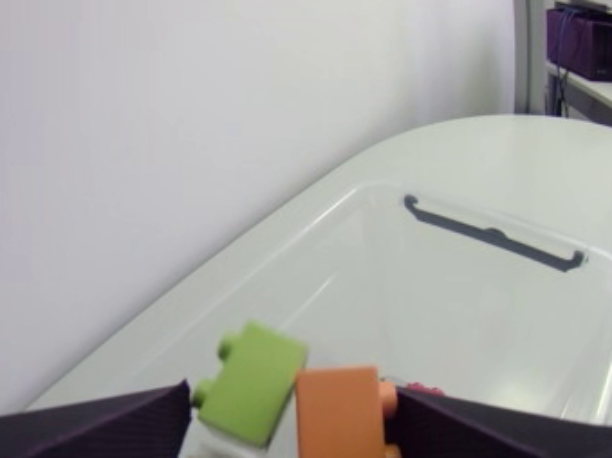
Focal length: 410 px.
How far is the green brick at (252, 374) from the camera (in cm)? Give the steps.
Physical size ~ 2.8 cm
Opposite edges: (224, 433), (274, 331)
Size in pixels = sqrt((274 - 224)**2 + (433 - 331)**2) = 114 px
Distance = focal length * physical size / size in pixels = 410 * 2.8 / 114 = 10.1 cm
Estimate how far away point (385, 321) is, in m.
0.327
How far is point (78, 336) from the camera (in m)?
0.453
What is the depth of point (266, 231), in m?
0.569
